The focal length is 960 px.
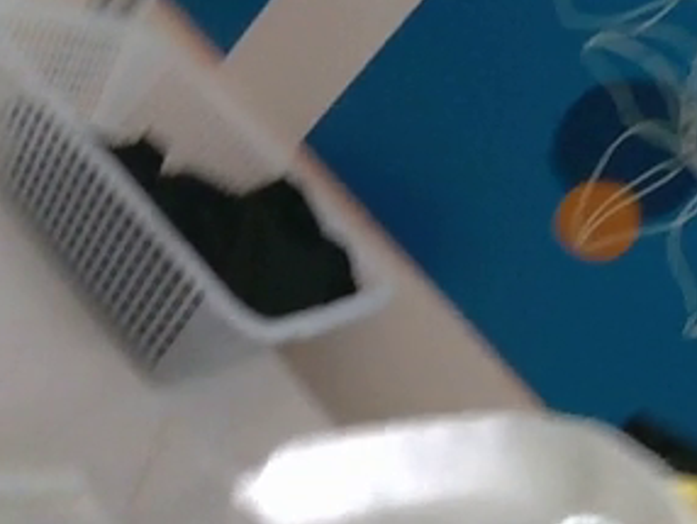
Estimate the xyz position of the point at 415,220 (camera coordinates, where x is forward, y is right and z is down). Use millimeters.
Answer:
(819, 54, -35)

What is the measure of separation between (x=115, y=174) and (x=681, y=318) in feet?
1.400

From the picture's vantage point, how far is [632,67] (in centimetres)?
74.4

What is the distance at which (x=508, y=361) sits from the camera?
79.4cm

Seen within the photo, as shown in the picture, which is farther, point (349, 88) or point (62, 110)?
point (349, 88)

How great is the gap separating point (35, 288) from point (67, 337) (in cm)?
4.4

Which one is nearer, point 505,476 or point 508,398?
point 505,476

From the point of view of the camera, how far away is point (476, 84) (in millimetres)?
792

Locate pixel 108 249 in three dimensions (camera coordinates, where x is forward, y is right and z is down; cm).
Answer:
(64.6, -16.5, -0.8)

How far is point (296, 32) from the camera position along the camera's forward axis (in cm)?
85.3

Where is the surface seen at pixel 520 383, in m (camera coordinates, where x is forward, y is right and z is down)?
(0.790, 0.136, 0.098)

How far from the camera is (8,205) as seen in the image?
27.43 inches

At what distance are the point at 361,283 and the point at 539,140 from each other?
184 millimetres

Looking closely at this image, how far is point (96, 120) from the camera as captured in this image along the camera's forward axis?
876 millimetres

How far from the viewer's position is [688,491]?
25.5 cm

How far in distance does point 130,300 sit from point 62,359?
0.064 m

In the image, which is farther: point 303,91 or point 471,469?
point 303,91

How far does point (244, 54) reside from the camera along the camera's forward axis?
2.867 feet

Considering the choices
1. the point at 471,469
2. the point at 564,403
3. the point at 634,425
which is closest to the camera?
the point at 471,469

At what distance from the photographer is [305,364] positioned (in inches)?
34.02

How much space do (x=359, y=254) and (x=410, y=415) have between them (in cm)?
14.4

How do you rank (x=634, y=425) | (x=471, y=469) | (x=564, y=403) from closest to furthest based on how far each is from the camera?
(x=471, y=469) < (x=634, y=425) < (x=564, y=403)

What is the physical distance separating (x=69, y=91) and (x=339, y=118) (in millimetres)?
239
